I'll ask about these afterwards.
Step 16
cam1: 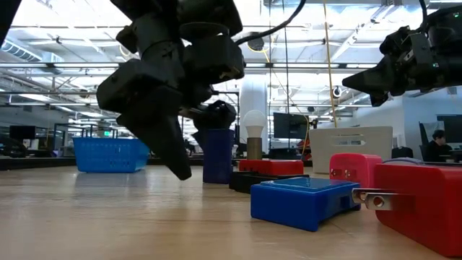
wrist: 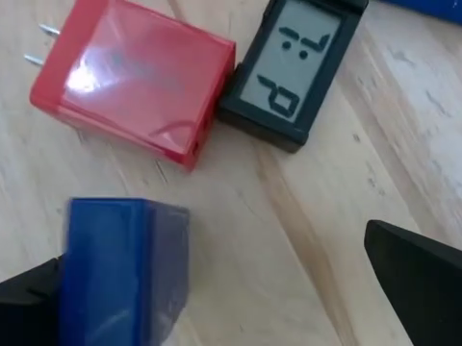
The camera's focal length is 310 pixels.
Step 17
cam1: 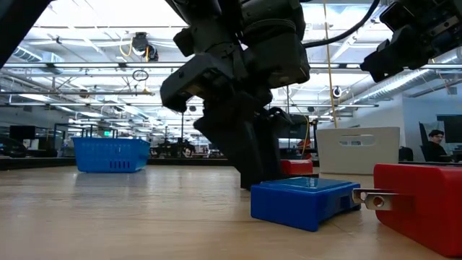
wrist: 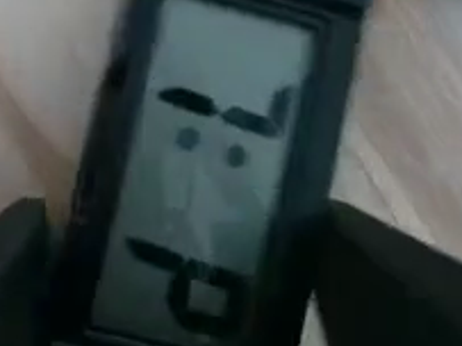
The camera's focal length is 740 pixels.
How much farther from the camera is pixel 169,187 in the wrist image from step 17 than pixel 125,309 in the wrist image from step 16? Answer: 4 centimeters
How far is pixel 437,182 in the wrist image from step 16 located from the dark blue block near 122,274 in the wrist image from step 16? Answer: approximately 12 centimeters
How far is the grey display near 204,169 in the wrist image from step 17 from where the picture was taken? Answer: approximately 10 centimeters
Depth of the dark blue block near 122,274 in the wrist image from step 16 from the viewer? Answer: approximately 6 centimeters
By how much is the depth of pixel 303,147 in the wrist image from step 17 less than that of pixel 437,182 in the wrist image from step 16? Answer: 2 centimeters
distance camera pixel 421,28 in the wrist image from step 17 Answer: approximately 12 centimeters
